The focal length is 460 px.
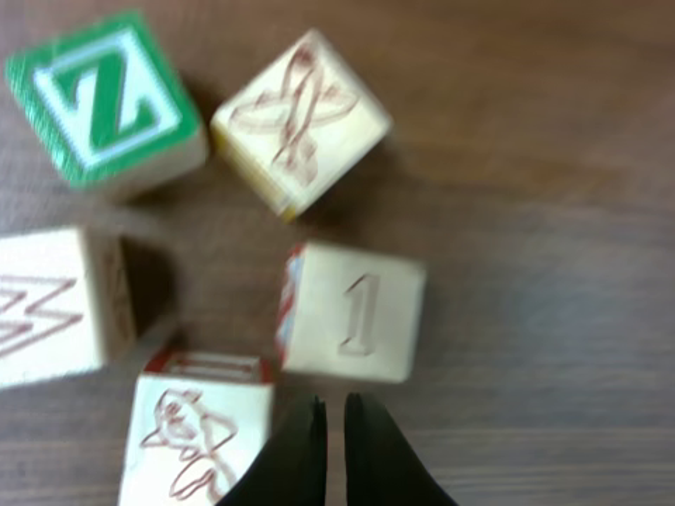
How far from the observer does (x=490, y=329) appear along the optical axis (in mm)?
148

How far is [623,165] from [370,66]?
9.7 centimetres

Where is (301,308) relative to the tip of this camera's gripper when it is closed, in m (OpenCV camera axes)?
(-0.008, -0.021, 0.010)

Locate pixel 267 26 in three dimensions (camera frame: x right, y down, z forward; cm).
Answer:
(-2.1, -6.7, 13.5)

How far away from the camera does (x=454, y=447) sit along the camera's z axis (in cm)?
14.6

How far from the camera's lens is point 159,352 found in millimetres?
128

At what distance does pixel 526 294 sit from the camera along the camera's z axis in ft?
0.496

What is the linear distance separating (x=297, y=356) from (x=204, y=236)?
0.047 metres

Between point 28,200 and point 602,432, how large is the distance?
19.4 centimetres

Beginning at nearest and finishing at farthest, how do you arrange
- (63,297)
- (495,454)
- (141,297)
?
1. (63,297)
2. (141,297)
3. (495,454)

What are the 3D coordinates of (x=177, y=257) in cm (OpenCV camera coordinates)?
(-4.5, 0.1, 12.9)

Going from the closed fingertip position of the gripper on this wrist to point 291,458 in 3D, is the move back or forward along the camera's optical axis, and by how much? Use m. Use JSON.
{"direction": "back", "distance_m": 0.030}

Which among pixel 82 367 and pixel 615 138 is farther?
pixel 615 138

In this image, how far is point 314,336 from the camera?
4.17 inches

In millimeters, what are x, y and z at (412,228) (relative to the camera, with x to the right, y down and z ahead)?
(24, -8, 143)

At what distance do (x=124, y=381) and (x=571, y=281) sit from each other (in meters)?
0.144

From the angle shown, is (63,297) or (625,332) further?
(625,332)

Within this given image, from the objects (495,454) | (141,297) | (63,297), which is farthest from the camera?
(495,454)

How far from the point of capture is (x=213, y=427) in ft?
0.331

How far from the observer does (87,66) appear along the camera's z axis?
96mm

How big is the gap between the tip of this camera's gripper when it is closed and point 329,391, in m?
0.043

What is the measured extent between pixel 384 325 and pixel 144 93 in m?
0.075

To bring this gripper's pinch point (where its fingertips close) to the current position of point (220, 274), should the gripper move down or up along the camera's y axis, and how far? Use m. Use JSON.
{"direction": "up", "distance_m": 0.028}

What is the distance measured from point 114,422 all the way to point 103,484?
1.7 cm

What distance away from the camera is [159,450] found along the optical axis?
0.099m

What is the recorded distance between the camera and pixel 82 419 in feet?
0.405

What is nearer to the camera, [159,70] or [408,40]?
[159,70]
